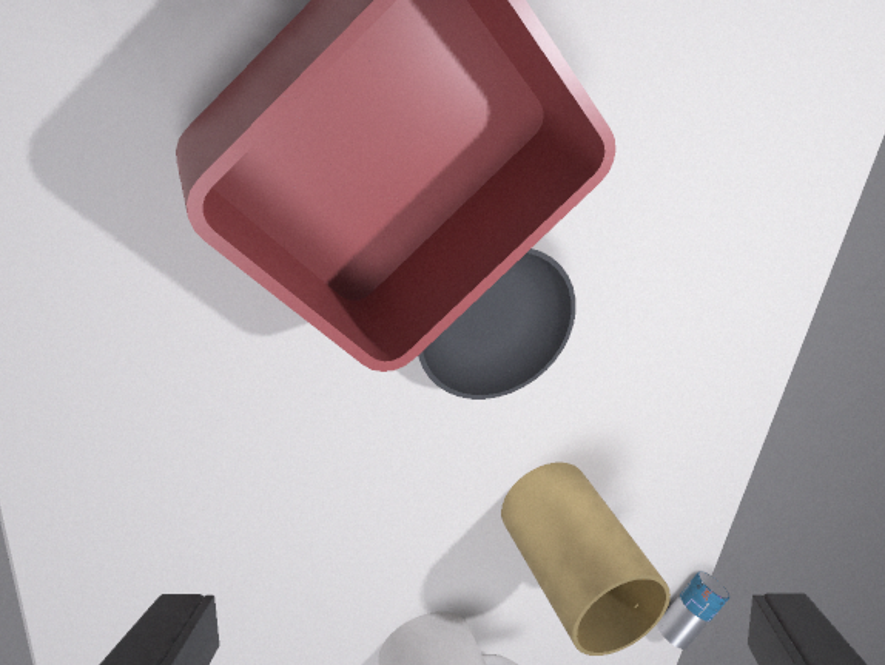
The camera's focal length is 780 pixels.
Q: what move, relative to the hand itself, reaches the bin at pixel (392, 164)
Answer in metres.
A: Left: 0.05m / up: 0.08m / forward: 0.26m.
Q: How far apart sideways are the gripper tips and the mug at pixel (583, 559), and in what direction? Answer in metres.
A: Right: 0.06m.
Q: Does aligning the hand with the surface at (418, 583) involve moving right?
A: No.
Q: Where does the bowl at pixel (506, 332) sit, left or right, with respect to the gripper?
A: Right.
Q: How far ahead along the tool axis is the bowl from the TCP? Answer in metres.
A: 0.32m.
